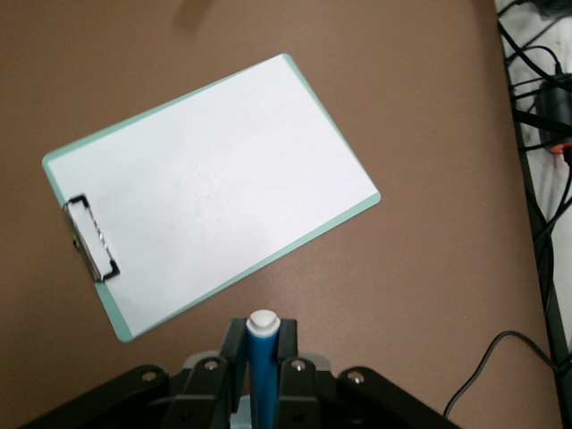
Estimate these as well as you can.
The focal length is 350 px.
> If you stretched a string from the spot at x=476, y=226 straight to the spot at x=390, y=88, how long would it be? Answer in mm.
Approximately 198mm.
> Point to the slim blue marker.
x=263, y=371
